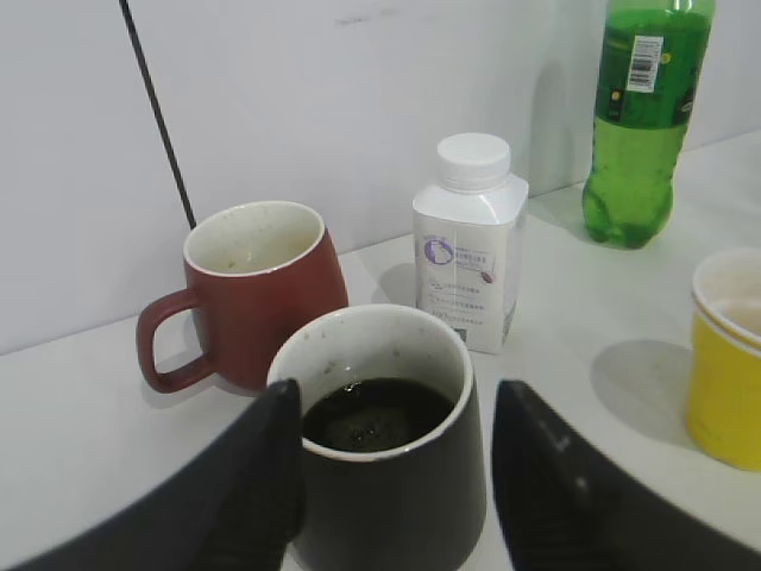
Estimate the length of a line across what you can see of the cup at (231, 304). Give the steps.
Actual span ≈ 12.8 cm
Endpoints: (150, 385), (320, 217)
Span in the image = sqrt((320 - 150)^2 + (385 - 217)^2) = 239 px
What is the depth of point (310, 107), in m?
0.386
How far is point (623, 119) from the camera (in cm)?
37.9
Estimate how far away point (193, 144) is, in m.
0.367
